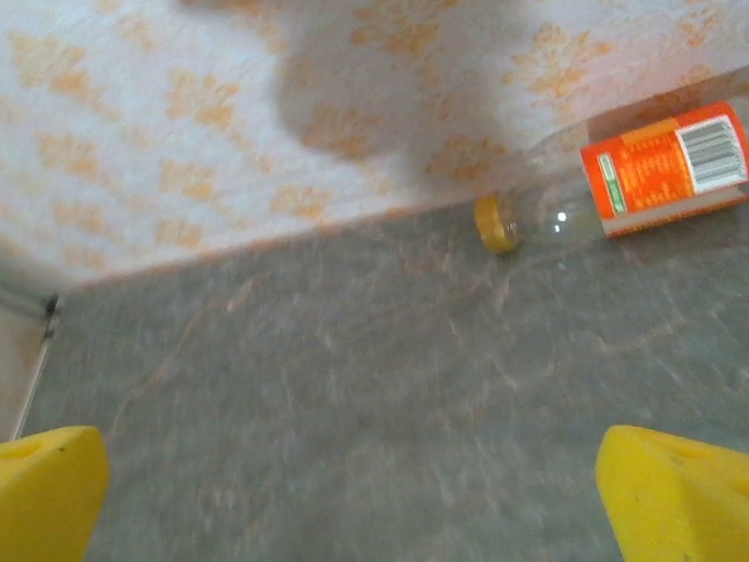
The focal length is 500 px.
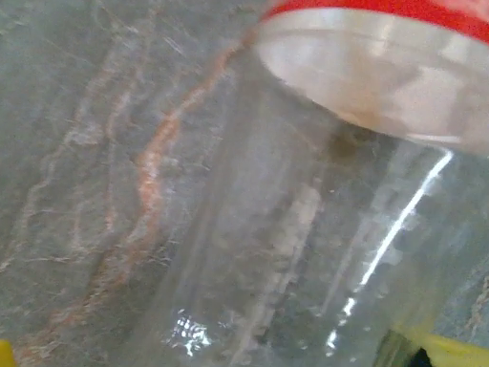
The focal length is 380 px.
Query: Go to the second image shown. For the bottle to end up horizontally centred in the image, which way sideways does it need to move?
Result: Left.
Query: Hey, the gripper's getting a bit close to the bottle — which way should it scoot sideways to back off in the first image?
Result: Left.
